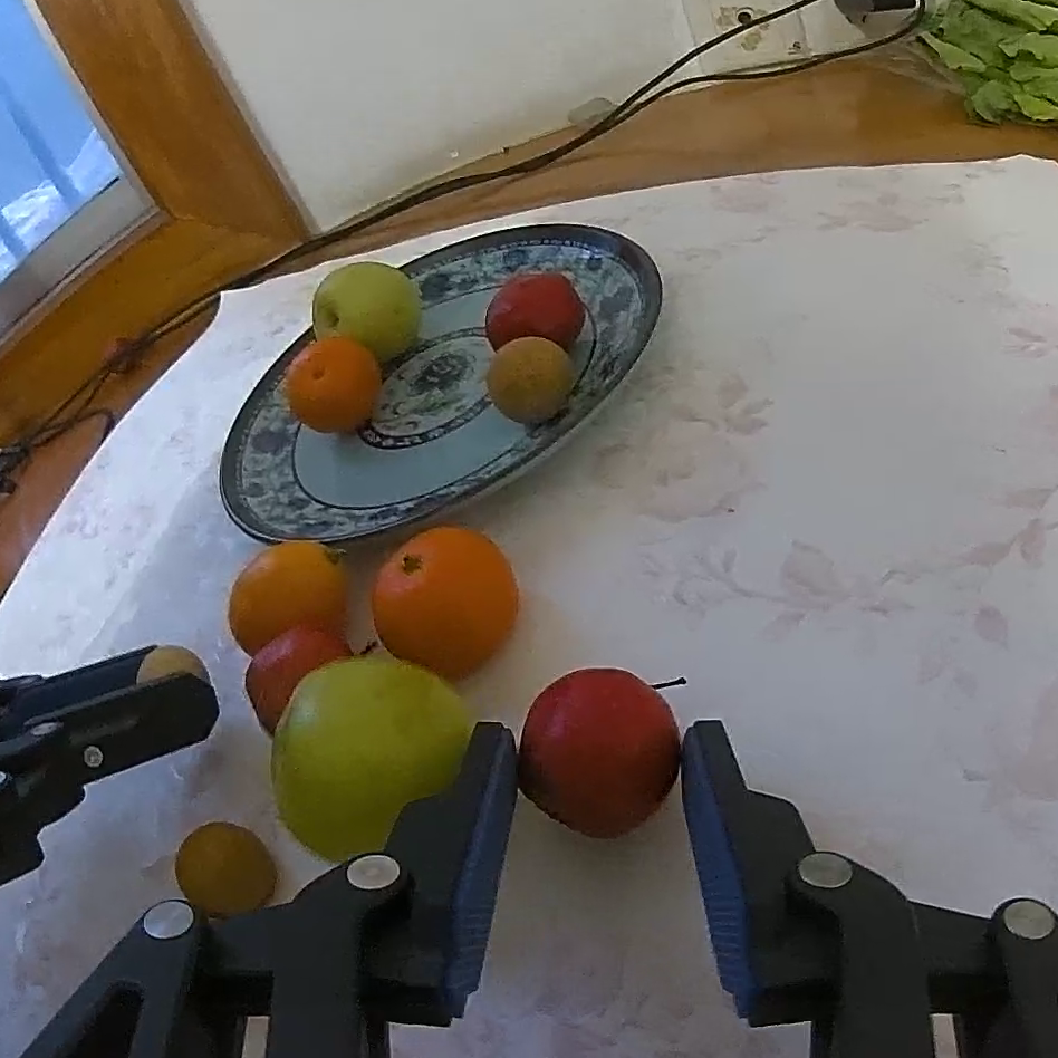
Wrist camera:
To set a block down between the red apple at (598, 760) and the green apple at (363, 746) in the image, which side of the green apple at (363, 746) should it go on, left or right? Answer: Right
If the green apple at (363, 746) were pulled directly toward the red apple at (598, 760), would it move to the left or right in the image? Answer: Right
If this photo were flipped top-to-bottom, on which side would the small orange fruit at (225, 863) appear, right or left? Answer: Left
